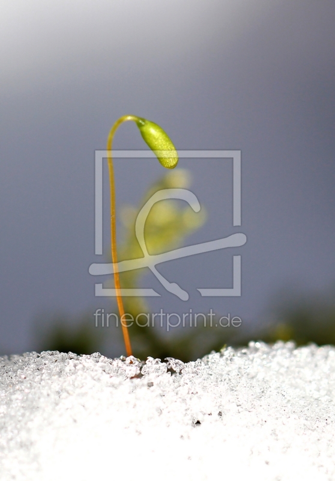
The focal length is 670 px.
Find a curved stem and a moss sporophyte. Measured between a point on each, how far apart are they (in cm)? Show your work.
Curved stem: at (114, 227), depth ≈ 4.0 cm
Moss sporophyte: at (164, 159), depth ≈ 3.8 cm
Offset in the image plane ≈ 0.5 cm
Depth offset = 4.0 − 3.8 = 0.2 cm
Straight-line distance = √(offset in the image plane² + depth offset²) = √(0.5² + 0.2²) = 0.5 cm
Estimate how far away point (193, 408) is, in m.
0.029
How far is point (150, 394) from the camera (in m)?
0.029
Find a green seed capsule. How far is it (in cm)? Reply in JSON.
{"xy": [158, 142], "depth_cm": 3.7}
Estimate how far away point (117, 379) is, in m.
0.030
